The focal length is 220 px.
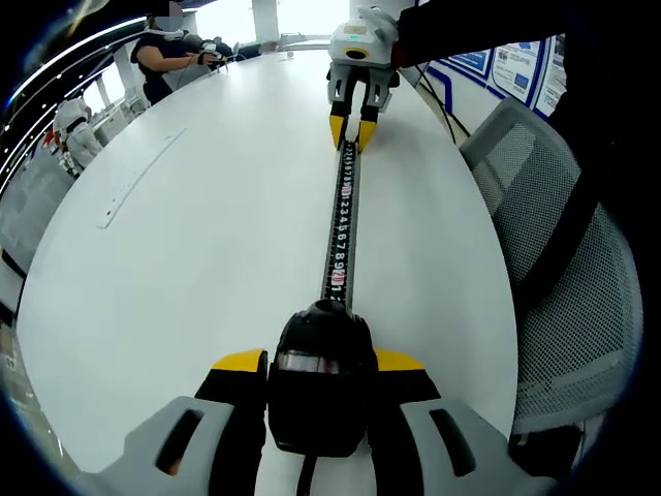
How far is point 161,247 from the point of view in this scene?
212 mm

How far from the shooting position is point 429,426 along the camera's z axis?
0.047m

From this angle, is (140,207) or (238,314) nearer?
(238,314)

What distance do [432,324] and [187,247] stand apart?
263mm

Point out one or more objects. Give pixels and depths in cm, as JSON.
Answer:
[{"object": "tape measure case", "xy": [321, 389], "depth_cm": 7.4}]

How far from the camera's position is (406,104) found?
1.390ft

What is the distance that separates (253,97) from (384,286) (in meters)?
0.583

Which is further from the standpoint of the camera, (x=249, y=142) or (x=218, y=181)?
(x=249, y=142)

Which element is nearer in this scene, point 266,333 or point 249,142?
point 266,333

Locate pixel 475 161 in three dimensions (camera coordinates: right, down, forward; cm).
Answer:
(26.2, -15.9, 29.4)

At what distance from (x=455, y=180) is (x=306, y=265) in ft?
0.821

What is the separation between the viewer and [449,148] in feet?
1.043

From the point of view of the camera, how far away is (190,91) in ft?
2.195

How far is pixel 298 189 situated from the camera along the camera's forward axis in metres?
0.252

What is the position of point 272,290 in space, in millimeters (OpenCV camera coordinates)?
(-47, 34, 187)

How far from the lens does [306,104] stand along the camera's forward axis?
15.91 inches

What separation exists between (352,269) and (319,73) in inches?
30.35

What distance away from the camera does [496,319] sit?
16.7 cm
